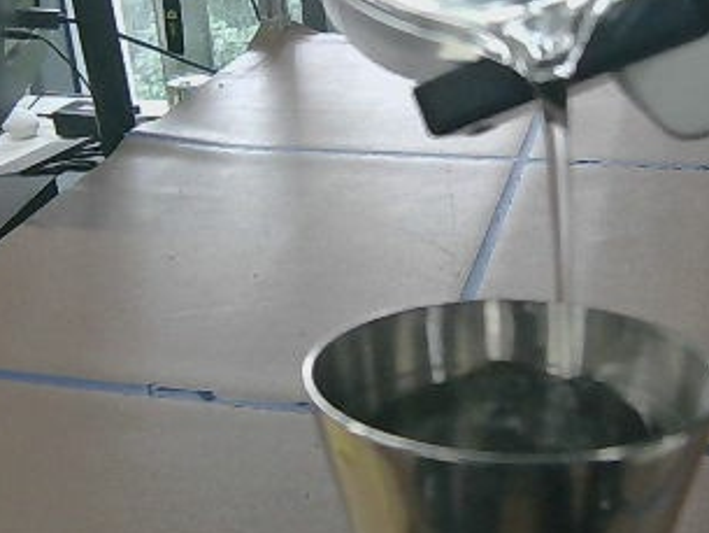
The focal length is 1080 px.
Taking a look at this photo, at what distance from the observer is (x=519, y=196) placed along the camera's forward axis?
0.911 m

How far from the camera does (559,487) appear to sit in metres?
0.156

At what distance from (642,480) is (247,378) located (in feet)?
1.811

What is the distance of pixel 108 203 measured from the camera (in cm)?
96.6

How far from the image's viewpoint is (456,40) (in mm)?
155

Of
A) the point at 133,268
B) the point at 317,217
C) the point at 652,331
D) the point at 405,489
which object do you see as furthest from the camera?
the point at 317,217

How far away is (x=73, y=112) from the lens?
131.1cm

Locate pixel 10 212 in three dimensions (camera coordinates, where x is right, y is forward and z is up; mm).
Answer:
(-325, 1046, 52)

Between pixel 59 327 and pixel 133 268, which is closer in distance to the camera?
pixel 59 327

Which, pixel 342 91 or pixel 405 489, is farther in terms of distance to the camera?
pixel 342 91

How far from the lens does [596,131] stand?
1036 millimetres

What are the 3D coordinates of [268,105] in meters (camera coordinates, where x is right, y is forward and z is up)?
(-0.093, 1.175, 0.175)

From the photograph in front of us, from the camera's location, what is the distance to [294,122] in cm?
111.6

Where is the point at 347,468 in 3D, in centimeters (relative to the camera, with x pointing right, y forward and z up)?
(-0.1, 17.4, -3.2)

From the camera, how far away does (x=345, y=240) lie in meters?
0.864

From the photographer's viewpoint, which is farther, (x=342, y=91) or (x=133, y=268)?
(x=342, y=91)

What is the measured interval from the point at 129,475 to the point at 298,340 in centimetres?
15.6

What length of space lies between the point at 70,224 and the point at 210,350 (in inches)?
10.22

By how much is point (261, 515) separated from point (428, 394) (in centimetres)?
40.2

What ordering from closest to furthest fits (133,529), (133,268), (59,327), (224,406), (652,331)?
(652,331)
(133,529)
(224,406)
(59,327)
(133,268)

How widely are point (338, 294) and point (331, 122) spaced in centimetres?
36.2

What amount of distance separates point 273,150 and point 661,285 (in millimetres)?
437

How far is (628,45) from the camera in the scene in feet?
0.439
